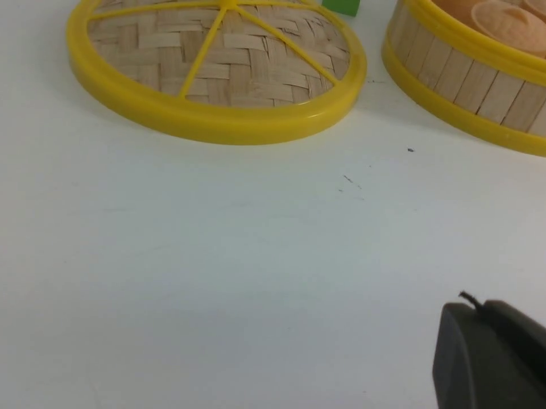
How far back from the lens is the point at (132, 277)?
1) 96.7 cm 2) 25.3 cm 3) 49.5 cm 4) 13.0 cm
2
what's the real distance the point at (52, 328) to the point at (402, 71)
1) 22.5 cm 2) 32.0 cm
2
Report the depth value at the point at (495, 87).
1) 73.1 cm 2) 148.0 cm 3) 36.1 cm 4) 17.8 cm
3
